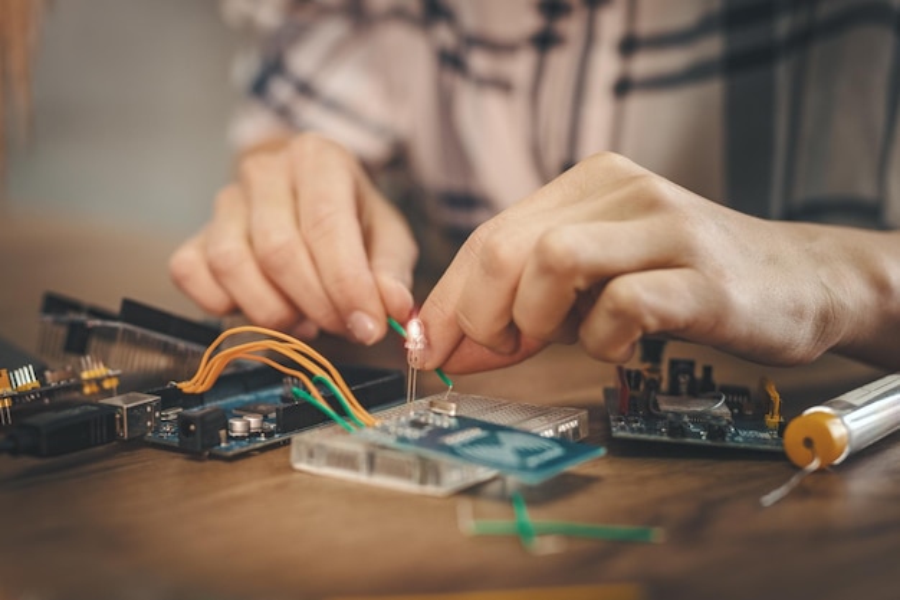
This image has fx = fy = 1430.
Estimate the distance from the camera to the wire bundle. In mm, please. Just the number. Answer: 397
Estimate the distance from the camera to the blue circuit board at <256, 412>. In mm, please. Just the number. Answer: 402
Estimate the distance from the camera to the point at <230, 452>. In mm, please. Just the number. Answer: 379
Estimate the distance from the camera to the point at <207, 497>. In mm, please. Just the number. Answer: 354
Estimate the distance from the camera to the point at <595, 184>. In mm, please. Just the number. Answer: 409
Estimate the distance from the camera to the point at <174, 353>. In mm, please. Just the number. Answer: 444
